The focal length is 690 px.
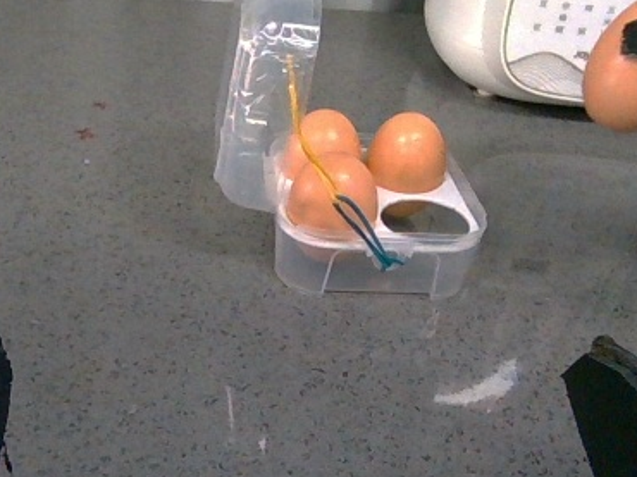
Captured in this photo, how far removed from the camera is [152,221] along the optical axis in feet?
1.20

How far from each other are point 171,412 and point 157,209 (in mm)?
146

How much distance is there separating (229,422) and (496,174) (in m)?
0.27

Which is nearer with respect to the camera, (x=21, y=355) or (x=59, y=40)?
(x=21, y=355)

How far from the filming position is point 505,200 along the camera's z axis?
1.430ft

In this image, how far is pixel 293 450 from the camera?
0.839 feet

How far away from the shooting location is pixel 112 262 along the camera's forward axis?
0.33m

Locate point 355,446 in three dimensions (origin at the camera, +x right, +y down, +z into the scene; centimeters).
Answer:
(1.3, 7.7, 26.2)

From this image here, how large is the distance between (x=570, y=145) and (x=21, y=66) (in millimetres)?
428

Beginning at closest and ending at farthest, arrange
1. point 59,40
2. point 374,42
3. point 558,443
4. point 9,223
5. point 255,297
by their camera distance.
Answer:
point 558,443, point 255,297, point 9,223, point 59,40, point 374,42

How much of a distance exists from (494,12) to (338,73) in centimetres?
13.9

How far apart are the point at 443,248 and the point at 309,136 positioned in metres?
0.09

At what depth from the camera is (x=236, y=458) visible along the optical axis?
0.816ft

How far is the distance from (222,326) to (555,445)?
141mm

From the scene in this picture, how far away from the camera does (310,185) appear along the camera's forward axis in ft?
1.03

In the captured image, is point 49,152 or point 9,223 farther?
point 49,152

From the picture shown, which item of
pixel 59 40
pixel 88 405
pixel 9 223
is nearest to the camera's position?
pixel 88 405

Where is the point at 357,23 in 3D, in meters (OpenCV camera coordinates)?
(0.039, -0.225, 0.722)

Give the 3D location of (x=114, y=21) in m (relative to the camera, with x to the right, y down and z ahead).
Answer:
(-0.201, -0.215, 0.654)

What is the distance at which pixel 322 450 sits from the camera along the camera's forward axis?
0.26m

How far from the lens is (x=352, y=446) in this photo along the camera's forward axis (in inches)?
10.30

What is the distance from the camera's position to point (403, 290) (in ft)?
1.11

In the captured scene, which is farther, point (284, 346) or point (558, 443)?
point (284, 346)
